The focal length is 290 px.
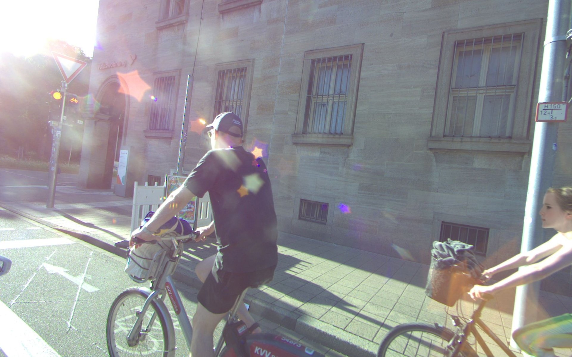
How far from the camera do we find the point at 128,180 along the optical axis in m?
11.3

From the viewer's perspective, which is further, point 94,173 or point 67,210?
point 94,173

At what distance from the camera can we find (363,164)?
22.8ft

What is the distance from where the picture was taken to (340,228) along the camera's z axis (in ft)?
23.5

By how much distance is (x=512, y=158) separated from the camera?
5.52 metres

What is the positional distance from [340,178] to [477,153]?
284 cm

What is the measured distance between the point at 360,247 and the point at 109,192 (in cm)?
1106

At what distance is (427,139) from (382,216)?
1874 mm

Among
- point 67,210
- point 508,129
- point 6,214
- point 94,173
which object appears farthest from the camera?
point 94,173

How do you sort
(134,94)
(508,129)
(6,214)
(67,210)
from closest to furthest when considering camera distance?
(508,129), (6,214), (67,210), (134,94)

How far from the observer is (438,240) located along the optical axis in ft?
19.9

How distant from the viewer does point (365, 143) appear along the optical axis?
6947mm

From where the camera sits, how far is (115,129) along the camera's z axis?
47.8 feet

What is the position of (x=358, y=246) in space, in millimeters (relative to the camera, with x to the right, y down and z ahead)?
(1676, 1353, 6880)

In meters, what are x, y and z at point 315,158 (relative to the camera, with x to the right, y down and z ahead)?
(0.74, -0.70, 7.63)

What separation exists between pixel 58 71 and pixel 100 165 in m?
7.01

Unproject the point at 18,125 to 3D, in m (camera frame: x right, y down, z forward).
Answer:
(-35.18, -7.74, 38.45)

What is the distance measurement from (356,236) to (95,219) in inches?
258

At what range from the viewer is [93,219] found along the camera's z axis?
7.49m

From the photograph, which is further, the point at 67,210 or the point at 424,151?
the point at 67,210

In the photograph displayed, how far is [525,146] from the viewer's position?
536 centimetres

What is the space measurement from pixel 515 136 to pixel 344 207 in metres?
3.58

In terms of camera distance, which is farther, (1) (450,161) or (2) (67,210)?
(2) (67,210)
